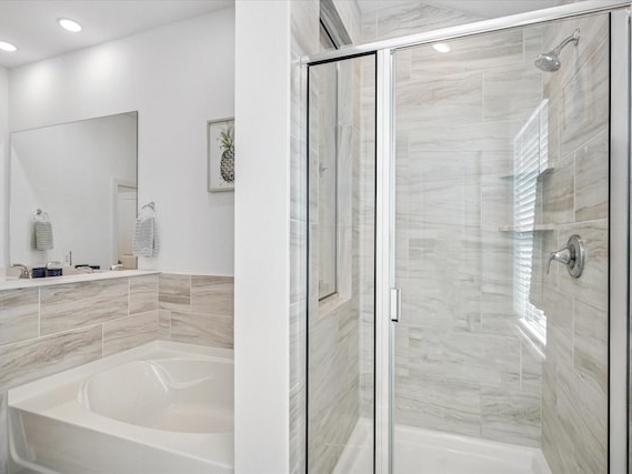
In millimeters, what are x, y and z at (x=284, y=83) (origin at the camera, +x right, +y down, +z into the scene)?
(-101, -498, 1254)

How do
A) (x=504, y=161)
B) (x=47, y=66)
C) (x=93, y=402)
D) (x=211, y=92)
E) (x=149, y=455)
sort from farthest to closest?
(x=47, y=66)
(x=211, y=92)
(x=93, y=402)
(x=149, y=455)
(x=504, y=161)

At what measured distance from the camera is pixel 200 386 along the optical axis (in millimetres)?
2407

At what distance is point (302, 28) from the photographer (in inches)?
55.4

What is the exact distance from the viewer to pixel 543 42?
3.87ft

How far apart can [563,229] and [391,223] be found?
537mm

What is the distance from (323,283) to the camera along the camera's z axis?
148 cm

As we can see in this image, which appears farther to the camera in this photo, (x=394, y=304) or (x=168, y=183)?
(x=168, y=183)

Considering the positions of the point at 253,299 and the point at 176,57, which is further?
the point at 176,57

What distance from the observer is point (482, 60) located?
1244mm

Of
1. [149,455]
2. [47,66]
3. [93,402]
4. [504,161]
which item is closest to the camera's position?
[504,161]

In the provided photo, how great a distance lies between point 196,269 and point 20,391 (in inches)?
43.5

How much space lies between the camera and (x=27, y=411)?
1795 millimetres

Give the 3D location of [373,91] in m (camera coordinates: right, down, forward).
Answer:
(0.20, -0.49, 1.32)

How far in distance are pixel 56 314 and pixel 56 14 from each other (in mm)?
2060

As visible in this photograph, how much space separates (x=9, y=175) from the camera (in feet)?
10.9

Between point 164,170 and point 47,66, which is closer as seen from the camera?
point 164,170

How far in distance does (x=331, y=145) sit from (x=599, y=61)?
864 mm

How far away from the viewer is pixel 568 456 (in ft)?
4.09

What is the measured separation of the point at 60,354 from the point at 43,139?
1978mm

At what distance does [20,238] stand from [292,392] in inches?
122

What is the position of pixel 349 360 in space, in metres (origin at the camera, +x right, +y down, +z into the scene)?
(0.12, 0.46, 1.44)

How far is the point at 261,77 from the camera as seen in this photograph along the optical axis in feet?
4.22
